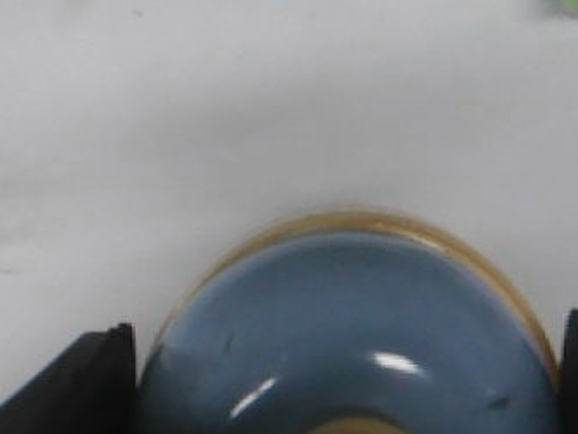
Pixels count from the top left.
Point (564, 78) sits 9 inches from the camera.
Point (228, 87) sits 9 inches from the camera.
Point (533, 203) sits 9 inches from the camera.
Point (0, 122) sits 9 inches from the camera.
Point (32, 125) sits 9 inches from the camera.
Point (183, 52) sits 9 inches from the camera.
